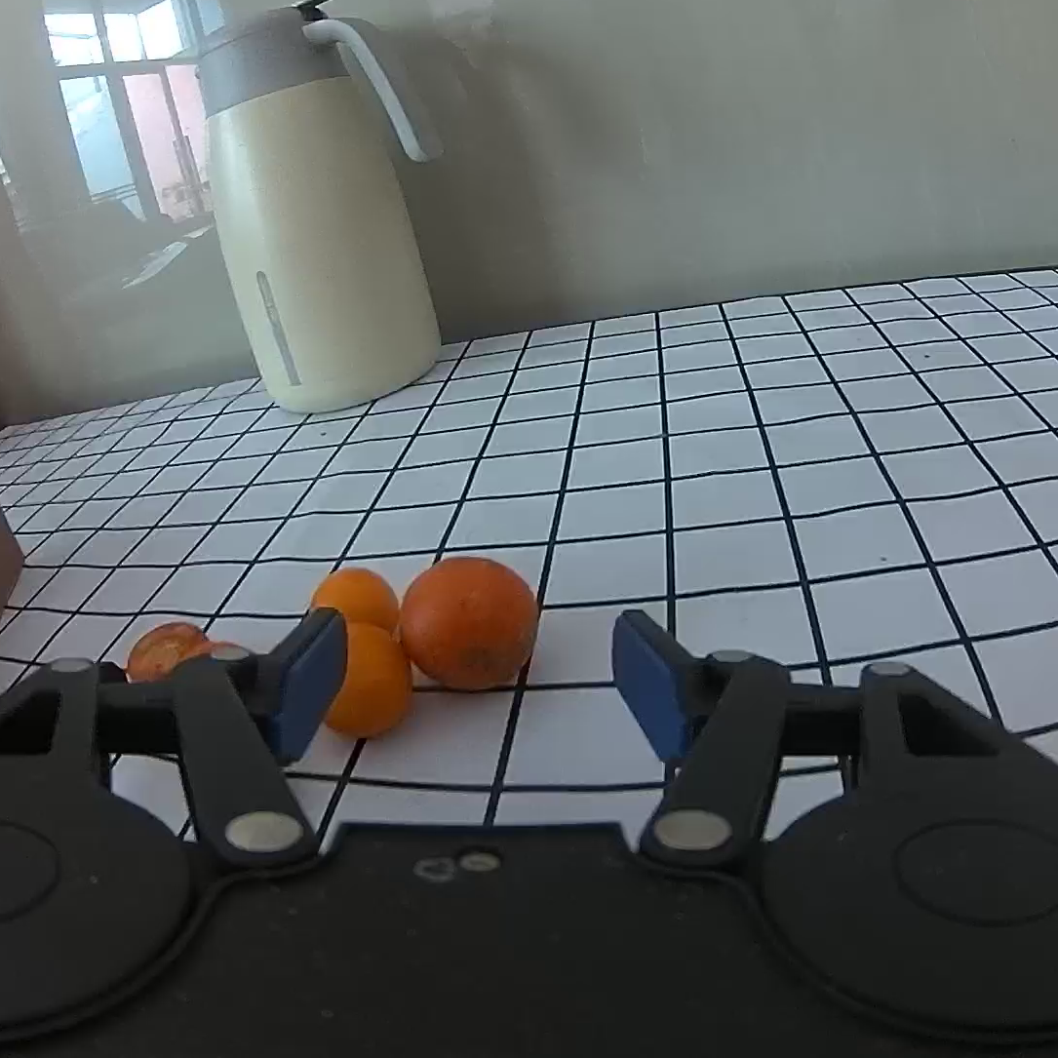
Width-wise, the whole orange at x=468, y=615 comes in at 4 centimeters.
Between the jug and the bright orange at x=354, y=589, the one closer to the camera is the bright orange.
